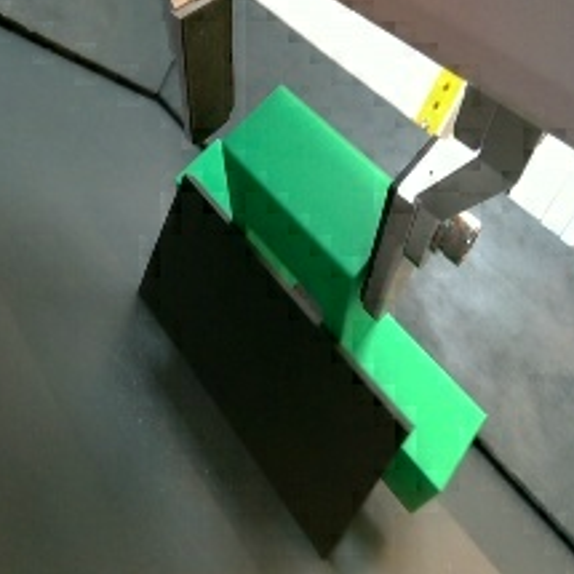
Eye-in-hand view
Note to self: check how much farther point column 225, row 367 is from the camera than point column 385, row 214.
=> 5.9 cm behind.
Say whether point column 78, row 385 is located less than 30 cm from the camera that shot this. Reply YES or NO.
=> YES
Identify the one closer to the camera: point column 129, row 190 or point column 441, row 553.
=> point column 441, row 553
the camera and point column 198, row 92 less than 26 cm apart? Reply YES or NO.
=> YES
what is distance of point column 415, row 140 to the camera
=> Looks like 47.6 cm.
